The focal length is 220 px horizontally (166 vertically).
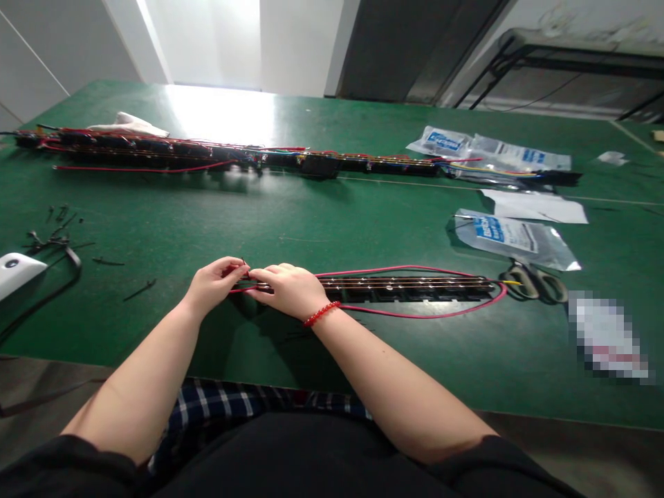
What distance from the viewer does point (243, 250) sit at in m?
0.42

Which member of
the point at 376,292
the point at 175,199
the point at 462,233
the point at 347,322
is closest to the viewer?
the point at 347,322

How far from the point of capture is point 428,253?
0.52m

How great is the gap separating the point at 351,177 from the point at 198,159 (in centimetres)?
42.2

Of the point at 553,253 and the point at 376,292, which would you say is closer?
the point at 376,292

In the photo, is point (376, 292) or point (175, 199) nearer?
point (376, 292)

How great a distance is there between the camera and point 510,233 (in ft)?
1.85

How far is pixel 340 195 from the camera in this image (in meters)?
0.58

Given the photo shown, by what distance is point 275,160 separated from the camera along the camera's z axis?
61.0 cm

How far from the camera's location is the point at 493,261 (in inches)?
21.61

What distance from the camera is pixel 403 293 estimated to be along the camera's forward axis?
0.43 metres

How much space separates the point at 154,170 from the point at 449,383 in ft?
2.77

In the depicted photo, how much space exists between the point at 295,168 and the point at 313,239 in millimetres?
311

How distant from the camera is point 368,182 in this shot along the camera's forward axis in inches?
25.33

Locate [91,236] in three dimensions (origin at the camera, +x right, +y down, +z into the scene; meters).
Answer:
(-0.504, -0.037, 0.366)

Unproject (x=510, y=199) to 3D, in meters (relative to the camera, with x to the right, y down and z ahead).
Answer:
(0.441, -0.168, 0.691)

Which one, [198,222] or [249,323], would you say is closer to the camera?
[249,323]

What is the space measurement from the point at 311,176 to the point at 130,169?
492 millimetres

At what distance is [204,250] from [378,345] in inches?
14.28

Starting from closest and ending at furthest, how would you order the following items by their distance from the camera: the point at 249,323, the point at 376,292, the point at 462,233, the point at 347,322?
the point at 347,322 < the point at 249,323 < the point at 376,292 < the point at 462,233

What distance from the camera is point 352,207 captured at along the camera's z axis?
56.6 cm

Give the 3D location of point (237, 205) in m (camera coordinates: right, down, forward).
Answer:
(-0.223, -0.140, 0.492)

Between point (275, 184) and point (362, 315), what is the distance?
0.46 meters
